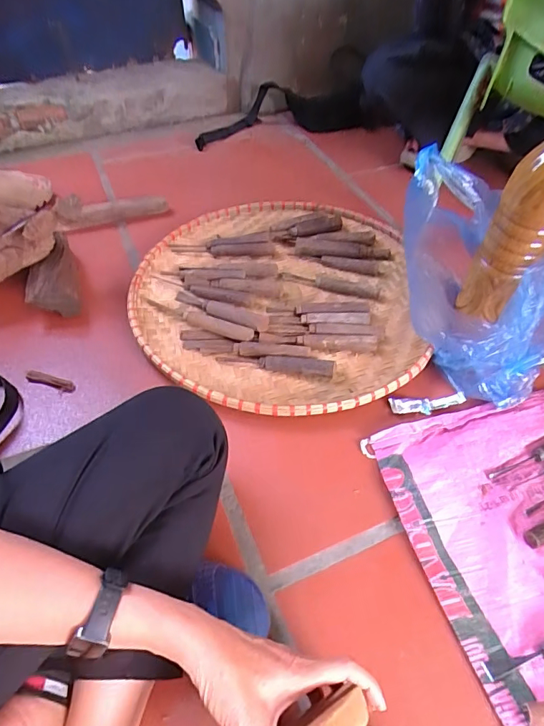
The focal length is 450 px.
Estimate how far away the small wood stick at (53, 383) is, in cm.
64.2
